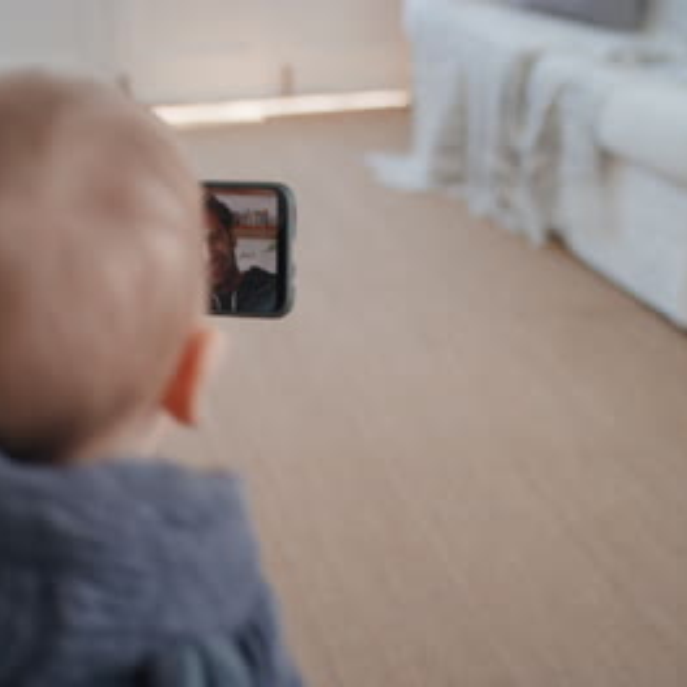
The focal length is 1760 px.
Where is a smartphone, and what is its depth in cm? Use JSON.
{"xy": [251, 248], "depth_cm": 99.4}
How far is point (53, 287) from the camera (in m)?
0.71
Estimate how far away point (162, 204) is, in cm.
73.1
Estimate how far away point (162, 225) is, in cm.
72.9
